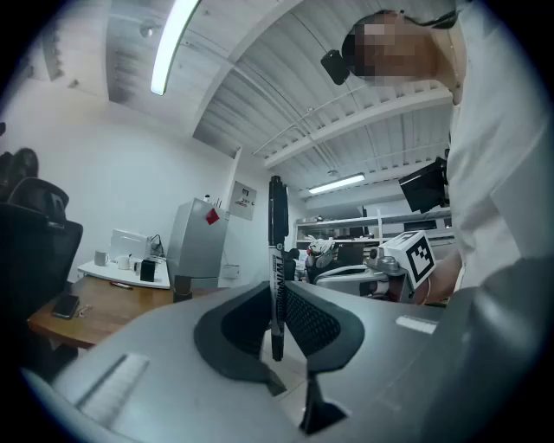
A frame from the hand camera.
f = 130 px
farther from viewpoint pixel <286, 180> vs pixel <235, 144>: Pixel <286, 180>
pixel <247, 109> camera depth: 1.54 metres
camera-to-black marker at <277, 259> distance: 0.10 metres
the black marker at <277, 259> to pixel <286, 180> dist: 3.51 metres
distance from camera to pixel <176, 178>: 1.62 metres
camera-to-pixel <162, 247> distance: 1.39 metres
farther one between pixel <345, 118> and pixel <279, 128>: Pixel <279, 128>
